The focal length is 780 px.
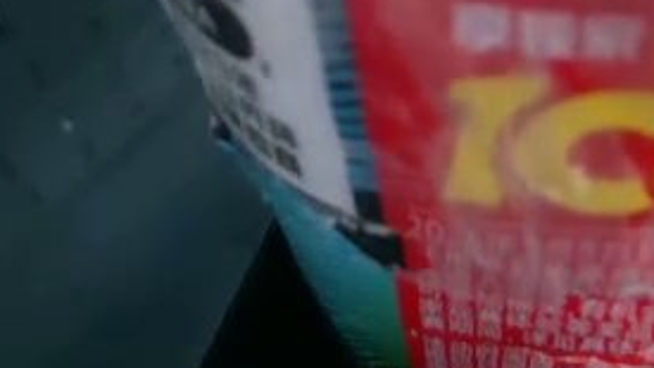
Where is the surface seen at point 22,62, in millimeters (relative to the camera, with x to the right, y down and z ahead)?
(-93, -39, 256)

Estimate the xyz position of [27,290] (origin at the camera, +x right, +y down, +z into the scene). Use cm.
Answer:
(-10.7, 3.8, 30.9)

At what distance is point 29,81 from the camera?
262 mm

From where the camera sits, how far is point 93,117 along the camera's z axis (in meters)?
0.292

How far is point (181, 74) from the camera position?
1.036ft

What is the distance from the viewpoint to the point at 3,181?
0.279 m

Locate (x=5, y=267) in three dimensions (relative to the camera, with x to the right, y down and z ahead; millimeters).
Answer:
(-112, 28, 301)

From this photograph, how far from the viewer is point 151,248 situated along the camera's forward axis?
31.8 centimetres

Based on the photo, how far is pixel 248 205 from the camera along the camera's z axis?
0.324 meters

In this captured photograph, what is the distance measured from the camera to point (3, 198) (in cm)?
28.4

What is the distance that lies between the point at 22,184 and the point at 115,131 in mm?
37

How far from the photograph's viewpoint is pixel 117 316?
0.311m

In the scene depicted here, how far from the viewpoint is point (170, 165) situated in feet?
1.091
